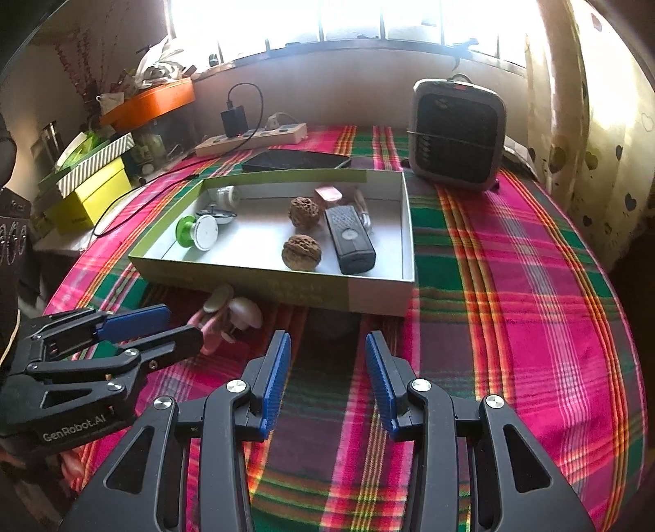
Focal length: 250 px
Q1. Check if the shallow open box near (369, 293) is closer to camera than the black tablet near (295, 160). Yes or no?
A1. yes

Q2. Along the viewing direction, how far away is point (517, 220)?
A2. 22.8 centimeters

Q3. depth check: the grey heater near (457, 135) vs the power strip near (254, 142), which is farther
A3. the power strip

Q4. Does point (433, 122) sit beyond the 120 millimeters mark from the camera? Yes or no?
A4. yes

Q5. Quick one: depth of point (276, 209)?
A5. 26.7 centimeters

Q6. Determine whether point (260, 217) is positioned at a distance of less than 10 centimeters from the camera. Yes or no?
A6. no

